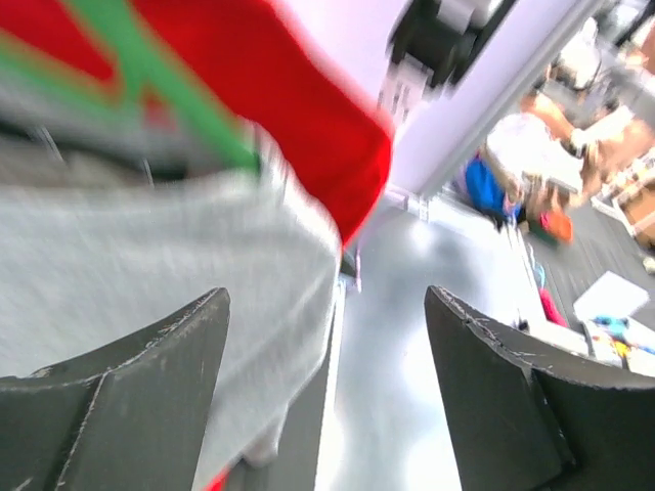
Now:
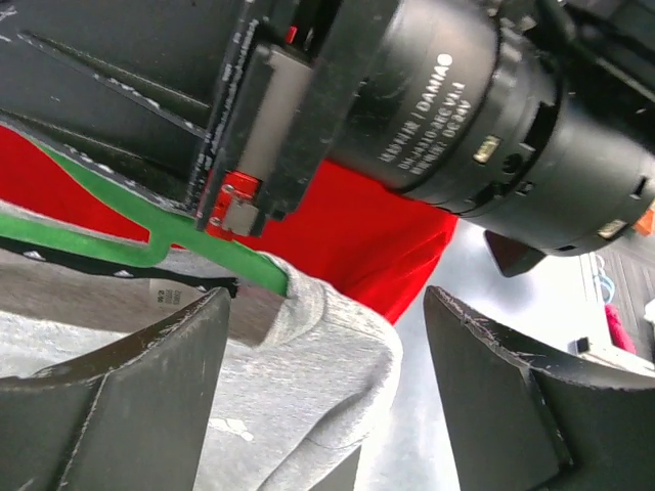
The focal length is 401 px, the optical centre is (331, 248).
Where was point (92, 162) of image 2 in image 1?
moved
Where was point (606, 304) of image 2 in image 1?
[539, 288]
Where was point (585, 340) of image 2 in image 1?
[525, 323]
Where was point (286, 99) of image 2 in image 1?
out of view
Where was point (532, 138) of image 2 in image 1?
out of view
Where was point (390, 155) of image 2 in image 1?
out of view
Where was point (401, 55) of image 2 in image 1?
out of view
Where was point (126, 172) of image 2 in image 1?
out of view
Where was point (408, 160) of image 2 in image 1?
out of view
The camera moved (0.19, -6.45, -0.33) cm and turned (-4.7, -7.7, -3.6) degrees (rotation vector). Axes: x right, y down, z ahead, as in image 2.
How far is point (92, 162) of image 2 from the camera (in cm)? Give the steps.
Same point in image 1: it moved, so can't triangulate
Depth ~ 10.8 cm
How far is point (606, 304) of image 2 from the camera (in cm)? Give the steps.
Same point in image 1: (539, 288)
Lens distortion: small
Without the rotation = (539, 288) rotated by (4.7, 7.7, 3.6) degrees = (609, 273)
Disparity in y = 273 - 304 = -31 px
Pixels from centre = 273 - 248 = 25 px
Depth = (focal length * move down - pixels from centre * move ahead) / disparity = (401 * (-6.45) - 25 * (-0.33)) / (-31) = (-2586.45 - (-8.25)) / (-31) = -2578.2 / (-31) = 83.2 cm
